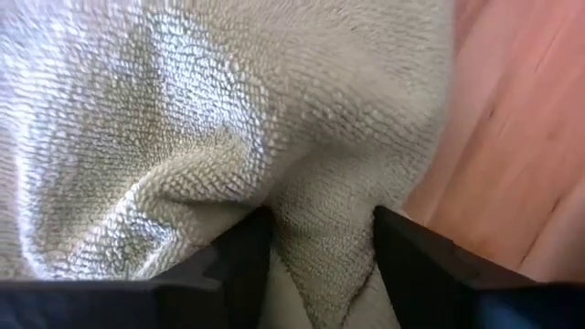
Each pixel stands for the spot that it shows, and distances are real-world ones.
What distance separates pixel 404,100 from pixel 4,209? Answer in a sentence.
Pixel 4,209 lies at a distance from pixel 404,100 of about 145mm.

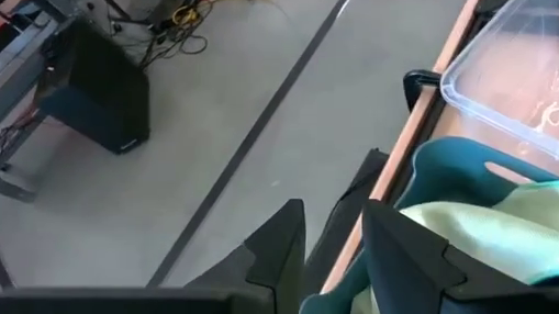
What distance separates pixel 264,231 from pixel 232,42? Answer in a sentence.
Pixel 232,42 lies at a distance from pixel 264,231 of about 2431mm.

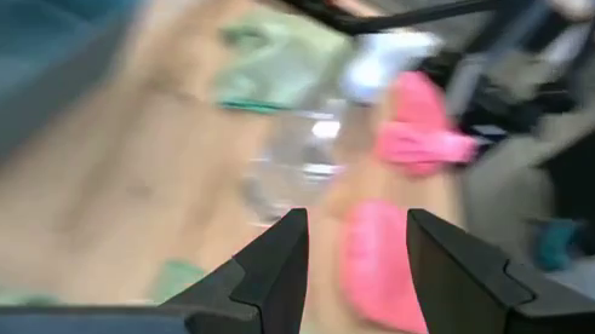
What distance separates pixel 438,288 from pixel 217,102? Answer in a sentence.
Pixel 217,102 lies at a distance from pixel 438,288 of about 462mm.

